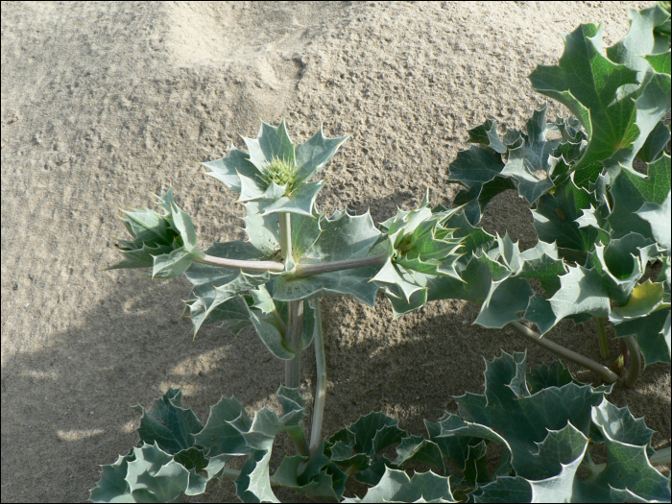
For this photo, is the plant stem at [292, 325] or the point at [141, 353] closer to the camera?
The plant stem at [292, 325], it seems.

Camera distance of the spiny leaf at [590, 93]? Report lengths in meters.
The spiny leaf at [590, 93] sits about 0.311 m away.

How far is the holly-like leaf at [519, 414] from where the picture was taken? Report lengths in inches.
It's roughly 11.9 in from the lens.

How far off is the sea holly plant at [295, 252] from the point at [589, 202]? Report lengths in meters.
approx 0.131 m

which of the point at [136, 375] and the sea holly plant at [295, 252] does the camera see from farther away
The point at [136, 375] lies farther out.

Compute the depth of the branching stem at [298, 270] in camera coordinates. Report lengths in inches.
11.8 in from the camera.

